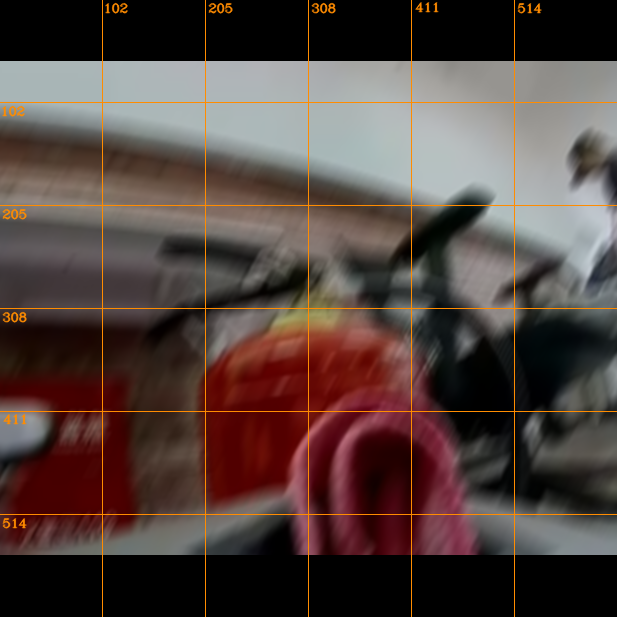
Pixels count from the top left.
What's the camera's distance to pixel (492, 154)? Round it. 2.3 m
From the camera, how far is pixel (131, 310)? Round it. 1.0 m
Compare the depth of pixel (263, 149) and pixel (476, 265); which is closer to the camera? Pixel (263, 149)
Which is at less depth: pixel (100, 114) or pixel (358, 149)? Pixel (100, 114)
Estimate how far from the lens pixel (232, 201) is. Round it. 1.4 m
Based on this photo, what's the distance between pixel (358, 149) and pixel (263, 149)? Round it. 0.5 m
